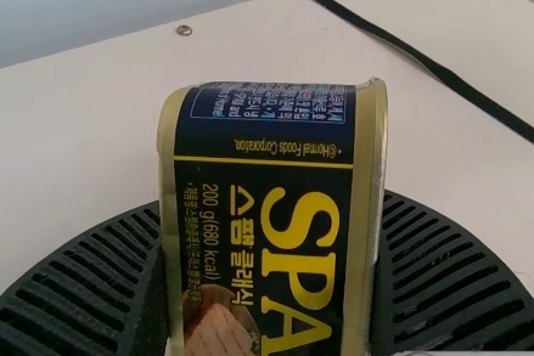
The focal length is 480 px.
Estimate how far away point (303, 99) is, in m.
0.10
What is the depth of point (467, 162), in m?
0.38
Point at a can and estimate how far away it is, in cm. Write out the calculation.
Location: (273, 168)
Opposite edges: (166, 263), (374, 263)
Apparent size = 374 - 166 = 208 px
Real size ≈ 4.6 cm
Depth = focal length * real size / apparent size = 480 * 4.6 / 208 = 10.6 cm
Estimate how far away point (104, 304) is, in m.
0.09
